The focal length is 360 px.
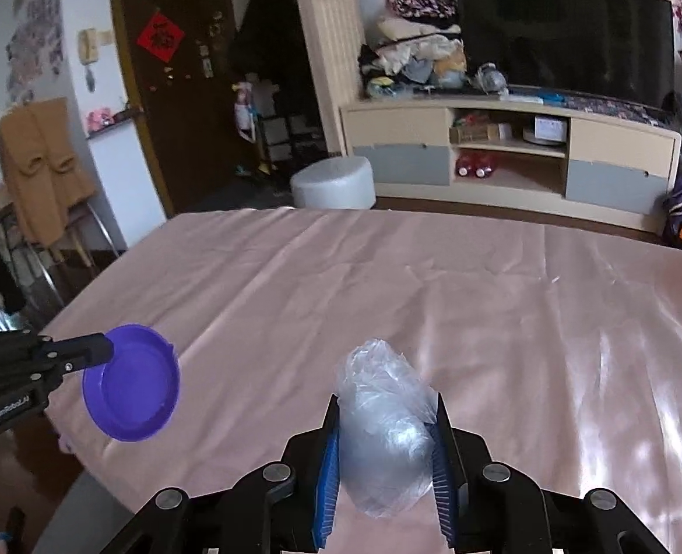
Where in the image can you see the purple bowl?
(131,383)

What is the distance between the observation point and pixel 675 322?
0.253m

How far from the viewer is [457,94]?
1419mm

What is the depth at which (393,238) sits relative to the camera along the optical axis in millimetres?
497

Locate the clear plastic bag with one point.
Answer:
(386, 431)

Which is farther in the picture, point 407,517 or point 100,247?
point 100,247

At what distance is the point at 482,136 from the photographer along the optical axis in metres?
1.377

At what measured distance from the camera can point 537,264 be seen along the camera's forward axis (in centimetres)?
38.7

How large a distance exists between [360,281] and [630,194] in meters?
1.329

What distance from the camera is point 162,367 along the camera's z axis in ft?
0.717

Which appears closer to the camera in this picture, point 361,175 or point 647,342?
point 647,342

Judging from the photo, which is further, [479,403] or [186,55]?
[186,55]

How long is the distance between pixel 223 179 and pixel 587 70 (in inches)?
92.53

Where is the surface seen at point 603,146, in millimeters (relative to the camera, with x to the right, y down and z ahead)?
(969, -539, 1037)

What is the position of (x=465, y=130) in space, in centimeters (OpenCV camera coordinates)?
(50.9, -63.8, 137.8)

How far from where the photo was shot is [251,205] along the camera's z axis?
1.940 m

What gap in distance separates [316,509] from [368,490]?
0.042 metres

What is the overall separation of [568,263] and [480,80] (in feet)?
4.556

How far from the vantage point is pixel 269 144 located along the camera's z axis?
2.160 meters
